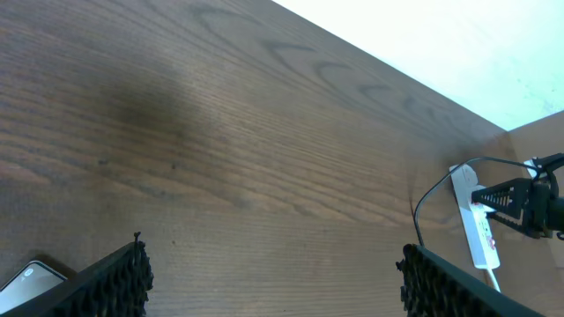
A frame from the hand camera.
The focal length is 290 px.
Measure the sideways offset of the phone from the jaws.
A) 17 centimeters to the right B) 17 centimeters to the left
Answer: B) 17 centimeters to the left
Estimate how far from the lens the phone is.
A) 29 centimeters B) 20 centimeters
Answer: B) 20 centimeters
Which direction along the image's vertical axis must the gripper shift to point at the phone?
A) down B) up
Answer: A) down
